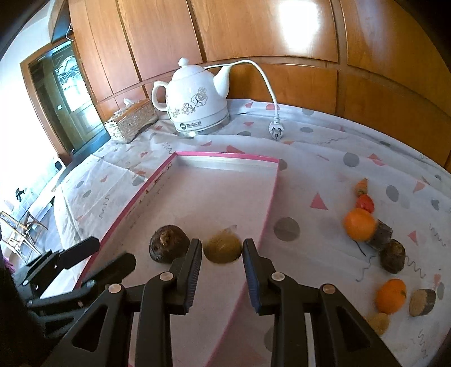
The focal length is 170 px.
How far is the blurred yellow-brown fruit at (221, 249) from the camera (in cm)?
11.8
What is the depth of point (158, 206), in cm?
25.3
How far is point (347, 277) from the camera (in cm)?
13.4
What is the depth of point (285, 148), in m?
0.271
